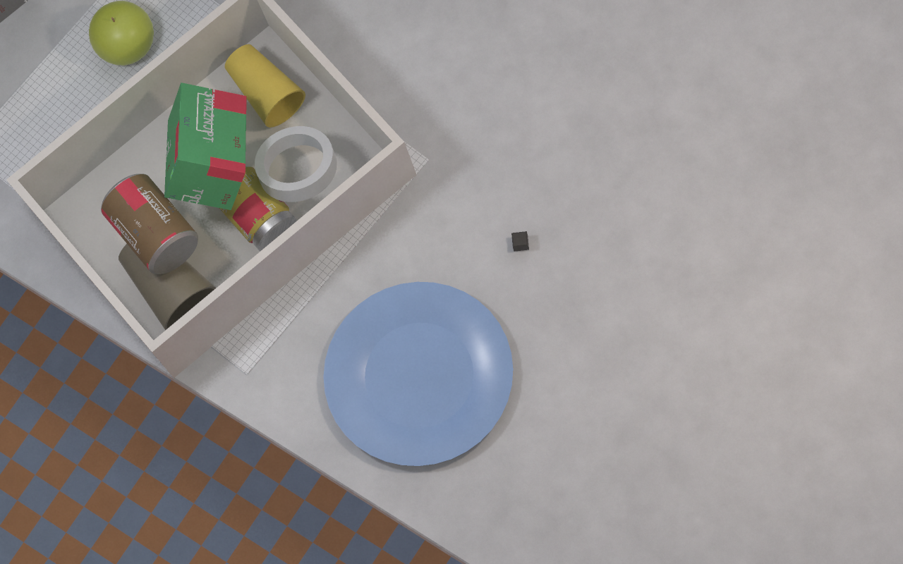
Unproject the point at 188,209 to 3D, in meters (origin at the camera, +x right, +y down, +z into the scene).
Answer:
(-0.336, -0.092, 3.191)

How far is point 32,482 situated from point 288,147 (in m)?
0.956

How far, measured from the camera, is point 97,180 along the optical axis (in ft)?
10.557

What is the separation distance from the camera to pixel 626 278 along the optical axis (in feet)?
10.172

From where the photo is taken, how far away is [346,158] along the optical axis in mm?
3188

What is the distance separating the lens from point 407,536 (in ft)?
12.340

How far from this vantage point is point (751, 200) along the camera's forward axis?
311.2 cm

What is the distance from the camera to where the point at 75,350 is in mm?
3911

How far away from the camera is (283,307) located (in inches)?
123.56

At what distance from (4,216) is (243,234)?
0.331 meters

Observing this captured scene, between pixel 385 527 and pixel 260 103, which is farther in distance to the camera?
pixel 385 527

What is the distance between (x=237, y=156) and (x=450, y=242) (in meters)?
0.294

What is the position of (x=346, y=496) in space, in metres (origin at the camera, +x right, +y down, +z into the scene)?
(-0.159, 0.326, 3.790)

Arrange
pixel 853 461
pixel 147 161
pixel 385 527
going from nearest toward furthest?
pixel 853 461 → pixel 147 161 → pixel 385 527

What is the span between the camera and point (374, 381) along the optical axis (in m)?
3.093

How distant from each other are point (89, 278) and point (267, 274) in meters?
0.217

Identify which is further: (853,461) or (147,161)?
(147,161)
